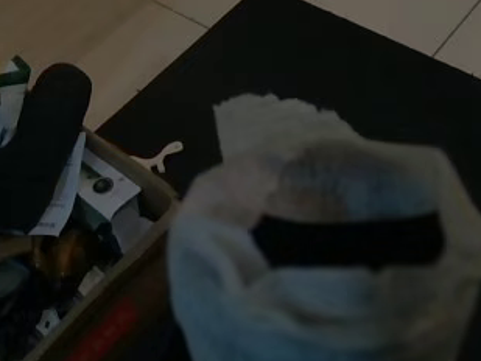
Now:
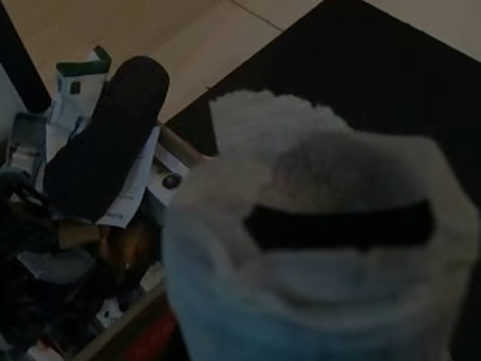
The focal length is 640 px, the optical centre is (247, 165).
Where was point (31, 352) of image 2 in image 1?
out of view
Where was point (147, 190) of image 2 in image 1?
[77, 197]
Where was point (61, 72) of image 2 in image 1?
out of view
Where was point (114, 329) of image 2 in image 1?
[52, 336]
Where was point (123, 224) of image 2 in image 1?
[56, 233]
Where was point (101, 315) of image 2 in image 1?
[42, 325]
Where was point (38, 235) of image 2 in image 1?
out of view
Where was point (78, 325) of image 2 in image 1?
[19, 339]
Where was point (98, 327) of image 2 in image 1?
[39, 337]
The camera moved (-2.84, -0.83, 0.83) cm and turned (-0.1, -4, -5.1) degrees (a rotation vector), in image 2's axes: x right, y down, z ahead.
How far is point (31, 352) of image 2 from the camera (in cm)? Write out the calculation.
Same point in image 1: out of view, so can't triangulate
Depth by eye ≈ 65.0 cm
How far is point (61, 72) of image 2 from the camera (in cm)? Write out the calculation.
Same point in image 1: out of view, so can't triangulate
Depth by eye ≈ 69.2 cm
